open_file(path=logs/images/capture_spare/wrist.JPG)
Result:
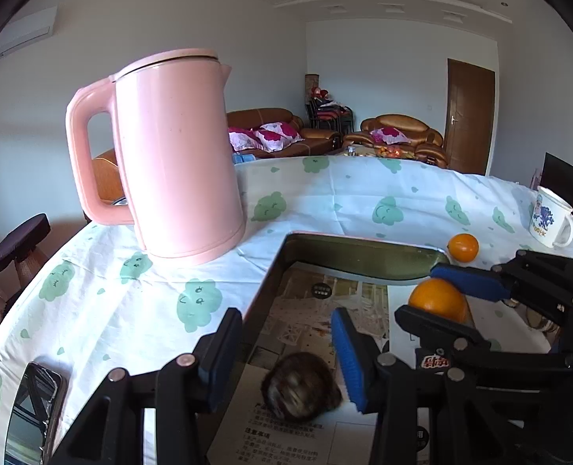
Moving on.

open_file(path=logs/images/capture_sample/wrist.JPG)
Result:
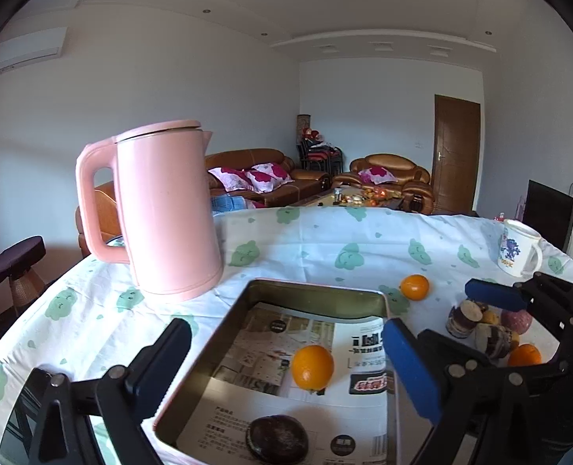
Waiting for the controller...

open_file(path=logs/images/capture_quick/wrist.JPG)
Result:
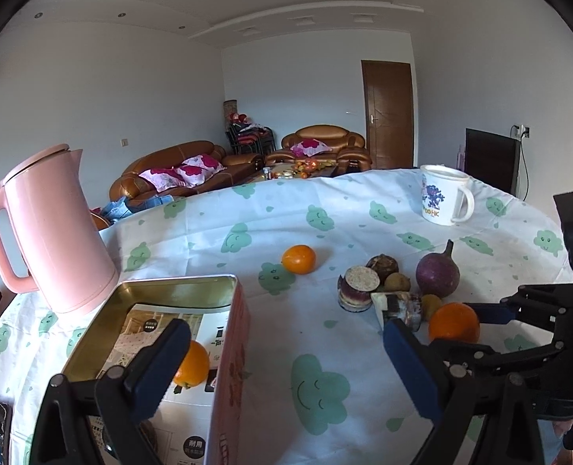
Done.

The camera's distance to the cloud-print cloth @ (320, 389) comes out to 15 centimetres.
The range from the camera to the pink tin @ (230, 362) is 14 centimetres.
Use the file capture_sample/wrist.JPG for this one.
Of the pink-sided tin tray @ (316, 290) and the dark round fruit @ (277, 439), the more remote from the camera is the pink-sided tin tray.
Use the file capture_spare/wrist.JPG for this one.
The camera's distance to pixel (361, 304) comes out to 19 centimetres.
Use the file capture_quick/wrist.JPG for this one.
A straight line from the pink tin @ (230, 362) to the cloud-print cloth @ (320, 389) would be 7 centimetres long.
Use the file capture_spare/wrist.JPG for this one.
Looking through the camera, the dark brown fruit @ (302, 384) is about 10 centimetres away.
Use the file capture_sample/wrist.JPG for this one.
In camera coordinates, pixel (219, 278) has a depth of 34 centimetres.
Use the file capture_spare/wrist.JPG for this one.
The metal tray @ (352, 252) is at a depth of 21 centimetres.
